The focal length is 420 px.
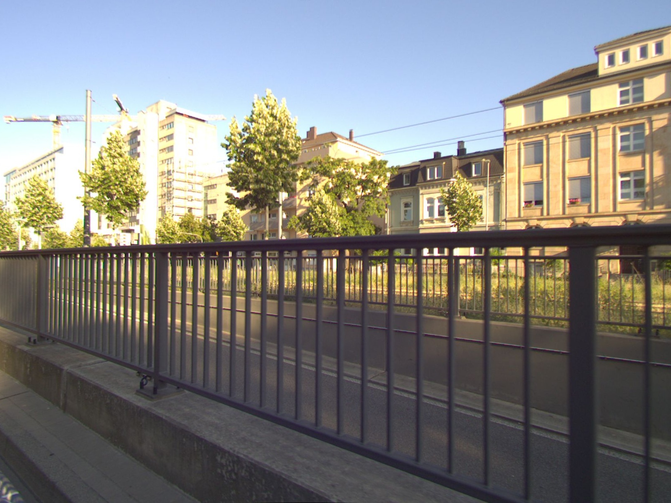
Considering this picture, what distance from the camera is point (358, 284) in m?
22.5

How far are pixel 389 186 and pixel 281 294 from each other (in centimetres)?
3966

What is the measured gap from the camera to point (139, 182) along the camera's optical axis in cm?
1821

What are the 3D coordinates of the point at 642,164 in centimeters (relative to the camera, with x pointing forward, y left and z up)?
(3434, -2387, 657)

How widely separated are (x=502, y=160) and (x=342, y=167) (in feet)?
51.4

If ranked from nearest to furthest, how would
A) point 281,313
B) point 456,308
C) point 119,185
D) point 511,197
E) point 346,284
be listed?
point 456,308, point 281,313, point 119,185, point 346,284, point 511,197

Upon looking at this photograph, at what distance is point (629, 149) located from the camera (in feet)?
115

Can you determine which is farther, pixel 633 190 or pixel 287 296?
pixel 633 190

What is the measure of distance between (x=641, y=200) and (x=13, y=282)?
40.7 meters

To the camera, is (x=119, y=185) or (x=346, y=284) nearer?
(x=119, y=185)

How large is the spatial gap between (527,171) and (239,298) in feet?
119

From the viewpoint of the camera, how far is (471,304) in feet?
23.3

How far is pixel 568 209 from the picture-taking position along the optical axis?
123 feet

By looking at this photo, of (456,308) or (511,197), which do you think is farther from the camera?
(511,197)

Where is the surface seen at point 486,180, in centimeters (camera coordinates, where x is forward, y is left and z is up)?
(4146, -1451, 670)

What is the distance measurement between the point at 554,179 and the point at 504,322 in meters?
36.4

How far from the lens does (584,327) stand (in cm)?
636

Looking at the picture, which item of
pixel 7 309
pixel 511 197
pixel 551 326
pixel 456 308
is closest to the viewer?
pixel 7 309

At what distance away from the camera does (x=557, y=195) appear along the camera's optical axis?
37.8 meters

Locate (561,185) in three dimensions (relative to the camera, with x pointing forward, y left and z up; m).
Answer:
(37.71, -19.55, 5.60)

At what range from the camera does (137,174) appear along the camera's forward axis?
1906 cm

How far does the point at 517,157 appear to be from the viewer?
39.9m

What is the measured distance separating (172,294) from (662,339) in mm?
10830
